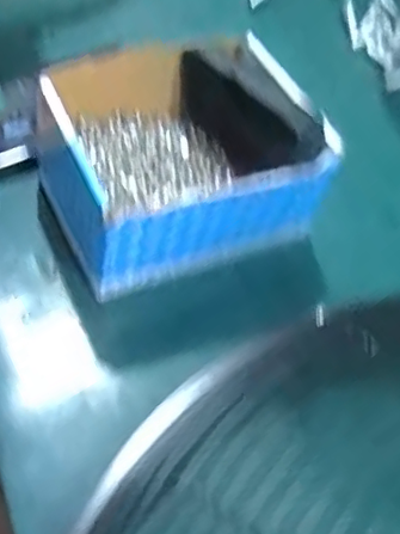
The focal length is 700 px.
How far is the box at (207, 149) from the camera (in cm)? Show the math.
Edges: (50, 204), (325, 115)
Real size ≈ 16.3 cm
Apparent size = √((325 − 50)² + (204 − 115)²) = 289 px
Depth = focal length × real size / apparent size = 700 × 16.3 / 289 = 39.5 cm
